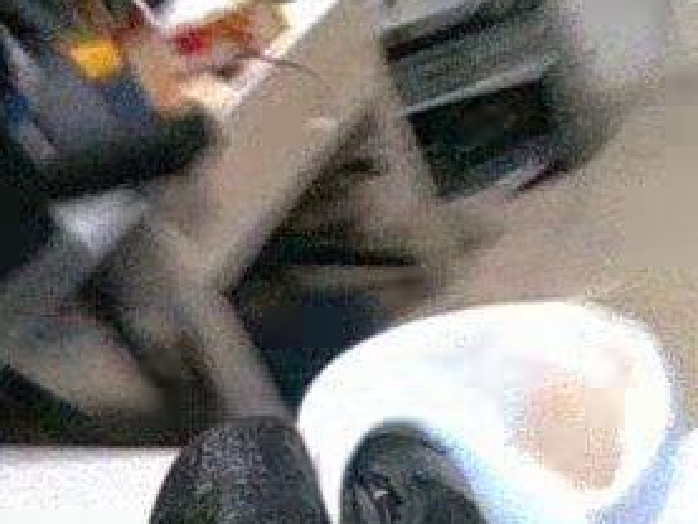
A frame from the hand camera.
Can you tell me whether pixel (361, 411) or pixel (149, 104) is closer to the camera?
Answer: pixel (361, 411)
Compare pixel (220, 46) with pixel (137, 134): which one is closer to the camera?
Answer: pixel (137, 134)
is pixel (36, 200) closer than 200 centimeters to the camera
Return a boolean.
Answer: true
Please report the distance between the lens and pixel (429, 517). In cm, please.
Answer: 7.1
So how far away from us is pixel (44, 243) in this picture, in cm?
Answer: 85.9
